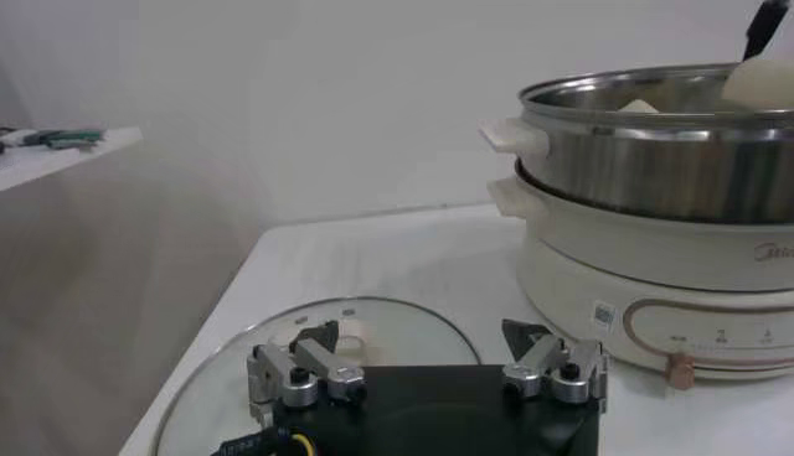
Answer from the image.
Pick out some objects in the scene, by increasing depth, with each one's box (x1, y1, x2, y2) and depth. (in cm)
white electric cooker: [480, 66, 794, 388]; 28.0 cm
glass lid: [154, 297, 480, 456]; 35.6 cm

